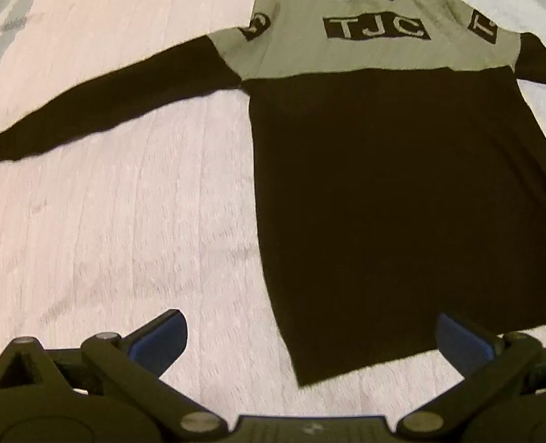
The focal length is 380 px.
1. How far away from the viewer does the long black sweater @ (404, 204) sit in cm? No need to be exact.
Approx. 39 cm.
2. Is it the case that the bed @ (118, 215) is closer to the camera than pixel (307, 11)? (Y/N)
Y.
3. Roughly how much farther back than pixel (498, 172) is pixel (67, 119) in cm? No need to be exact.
Approx. 8 cm.
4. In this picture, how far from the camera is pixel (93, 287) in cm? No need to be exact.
Approx. 38 cm.
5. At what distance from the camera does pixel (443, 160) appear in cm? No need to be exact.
Approx. 41 cm.
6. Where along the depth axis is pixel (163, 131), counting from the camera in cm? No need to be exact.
Approx. 46 cm.
